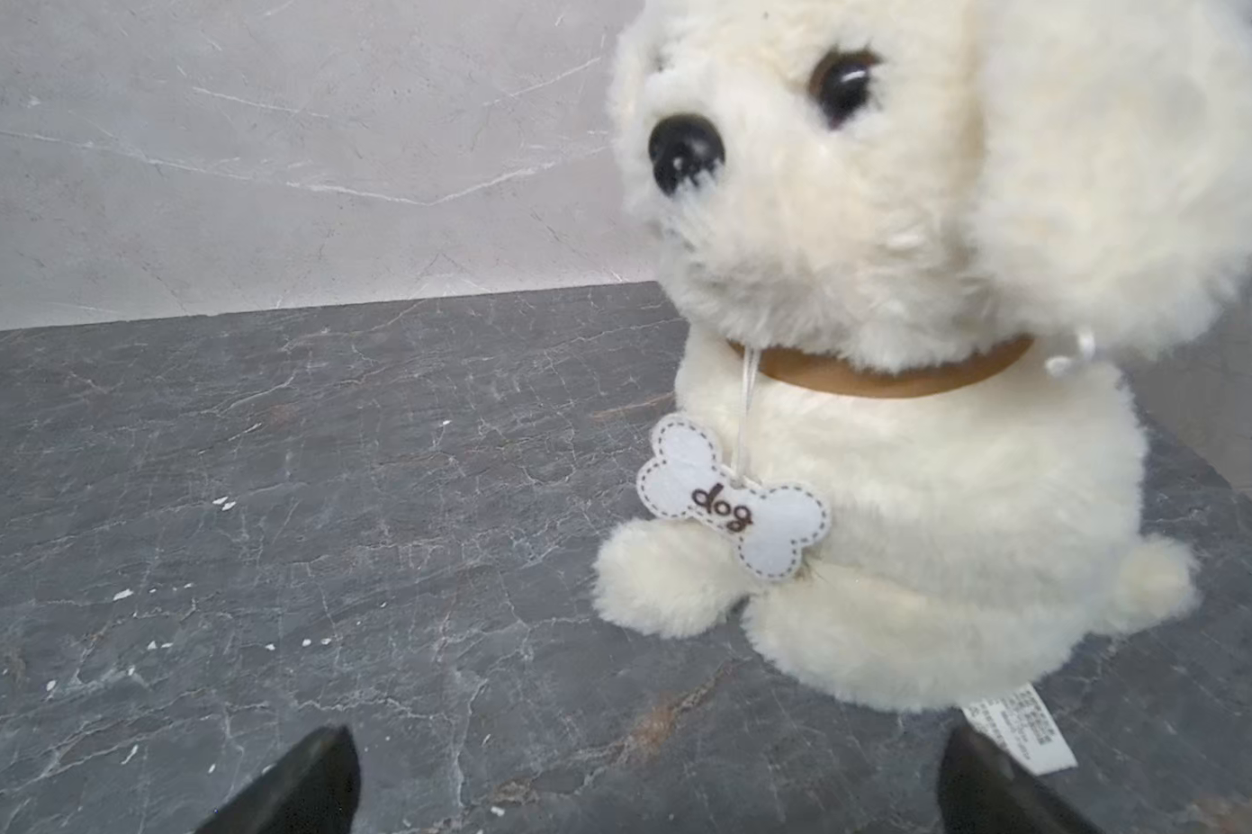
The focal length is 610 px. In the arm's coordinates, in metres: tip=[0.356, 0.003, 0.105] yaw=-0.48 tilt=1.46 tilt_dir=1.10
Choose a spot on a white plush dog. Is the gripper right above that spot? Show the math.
White plush dog: at (928, 292)
Going straight down, the gripper lands: below the picture
Gap right in the picture ≈ 0.056 m
Gap up in the picture ≈ 0.066 m
Picture right, in the arm's axes = (cos(yaw), sin(yaw)) = (cos(-0.48), sin(-0.48)) = (0.887, -0.462)
Picture up, in the arm's axes = (-sin(yaw), cos(yaw)) = (0.462, 0.887)
Move = gap right · picture right + gap up · picture up = 0.056 · (0.887, -0.462) + 0.066 · (0.462, 0.887) = (0.080, 0.033) m
Goal = tip + move = (0.356, 0.003) + (0.080, 0.033) = (0.436, 0.036) m
Distance to move = √(0.080² + 0.033²) = 0.087 m
Lined up (within 0.02 m)? 0.087 ≥ 0.02, so no
